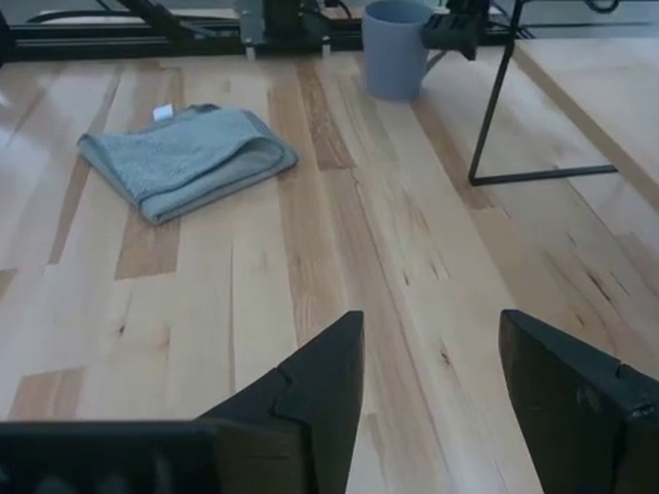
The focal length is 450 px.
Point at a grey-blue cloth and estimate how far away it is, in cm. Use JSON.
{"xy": [203, 153], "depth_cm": 44.2}
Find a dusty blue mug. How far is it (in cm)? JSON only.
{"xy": [398, 63], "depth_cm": 54.1}
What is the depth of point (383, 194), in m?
0.447
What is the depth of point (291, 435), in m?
0.056
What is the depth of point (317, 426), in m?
0.066
